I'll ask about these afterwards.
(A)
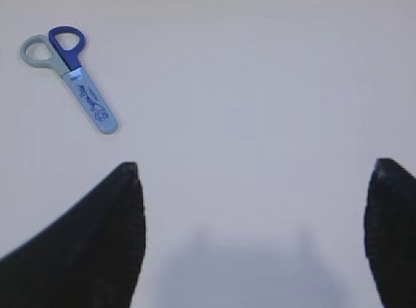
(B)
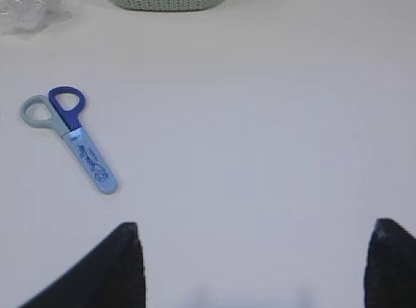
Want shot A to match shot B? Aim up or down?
up
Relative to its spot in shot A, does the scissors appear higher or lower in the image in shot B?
lower
